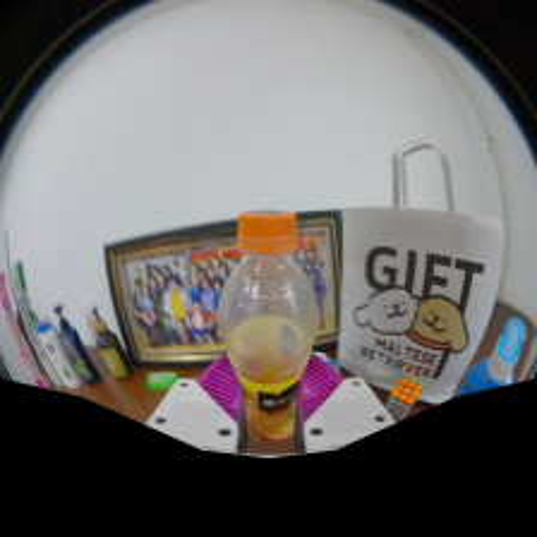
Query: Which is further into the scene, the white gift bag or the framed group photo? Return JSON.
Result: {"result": "framed group photo"}
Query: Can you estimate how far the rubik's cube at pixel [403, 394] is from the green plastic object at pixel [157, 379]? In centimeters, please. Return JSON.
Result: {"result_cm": 52.9}
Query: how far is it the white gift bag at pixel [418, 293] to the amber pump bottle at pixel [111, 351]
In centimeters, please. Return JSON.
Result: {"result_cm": 66.6}
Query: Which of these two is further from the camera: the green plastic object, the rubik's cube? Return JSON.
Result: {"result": "green plastic object"}
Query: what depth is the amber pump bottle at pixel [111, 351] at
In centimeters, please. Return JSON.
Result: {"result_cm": 37.7}
